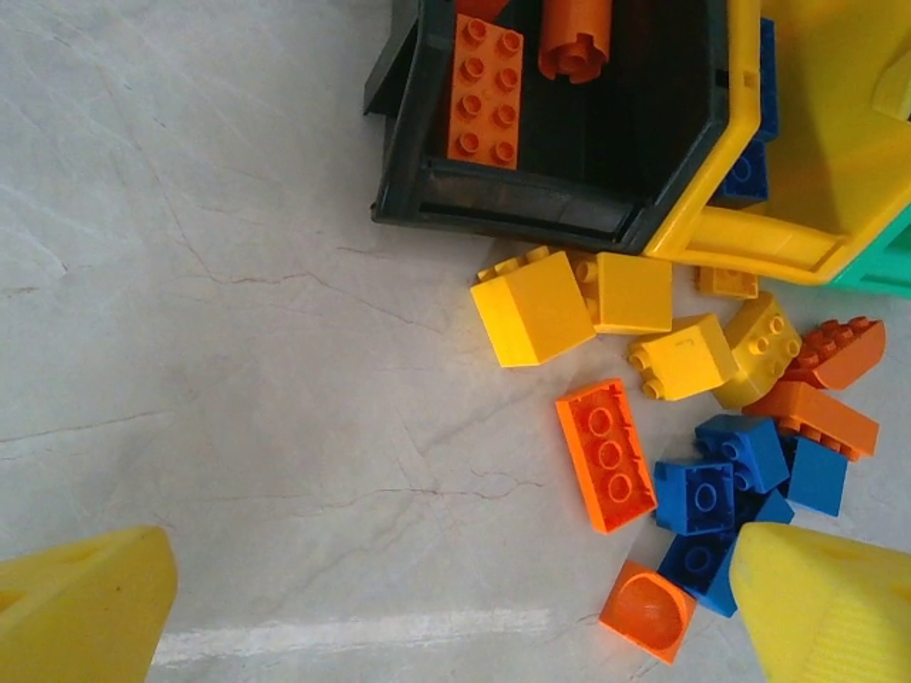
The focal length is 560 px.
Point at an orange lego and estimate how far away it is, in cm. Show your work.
Location: (595, 419)
Opposite edges: (586, 387), (627, 522)
Span in pixels = √((627 - 586)² + (522 - 387)²) = 141 px
Physical span ≈ 6.5 cm
Distance from the camera = focal length · physical span / span in pixels = 560 · 6.5 / 141 = 25.8 cm
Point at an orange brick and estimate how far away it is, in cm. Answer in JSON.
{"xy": [840, 352], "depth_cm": 28.9}
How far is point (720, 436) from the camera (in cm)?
27.3
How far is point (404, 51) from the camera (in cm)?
18.6
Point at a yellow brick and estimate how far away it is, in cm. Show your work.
Location: (530, 302)
Opposite edges: (513, 260), (552, 357)
Span in pixels = √((552 - 513)² + (357 - 260)²) = 105 px
Physical span ≈ 4.2 cm
Distance from the camera = focal length · physical span / span in pixels = 560 · 4.2 / 105 = 22.4 cm
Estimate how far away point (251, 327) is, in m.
0.211
